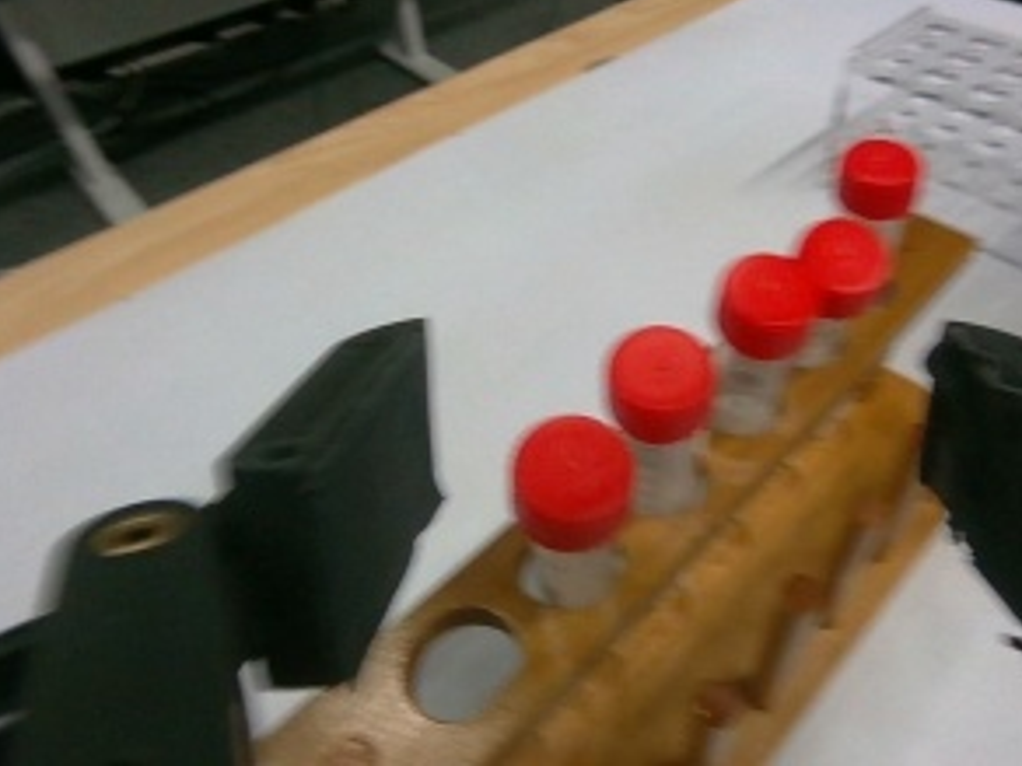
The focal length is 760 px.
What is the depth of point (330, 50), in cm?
192.3
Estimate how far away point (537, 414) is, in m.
0.302
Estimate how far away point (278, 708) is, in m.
0.226
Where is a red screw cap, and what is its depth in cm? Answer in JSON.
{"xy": [575, 463], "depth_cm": 12.5}
